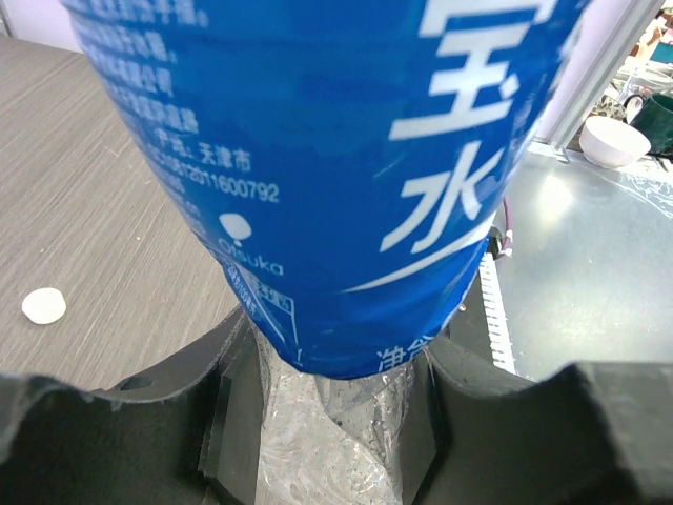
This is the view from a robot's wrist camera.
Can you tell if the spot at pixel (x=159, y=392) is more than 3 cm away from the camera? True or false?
true
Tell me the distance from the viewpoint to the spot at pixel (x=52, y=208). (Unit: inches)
18.0 in
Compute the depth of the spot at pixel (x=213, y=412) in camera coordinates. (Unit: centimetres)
7.5 cm
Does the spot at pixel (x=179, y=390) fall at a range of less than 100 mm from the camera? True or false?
true
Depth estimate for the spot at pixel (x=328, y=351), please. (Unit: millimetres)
77 mm
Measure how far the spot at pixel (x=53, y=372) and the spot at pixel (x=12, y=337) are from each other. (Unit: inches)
2.2 in
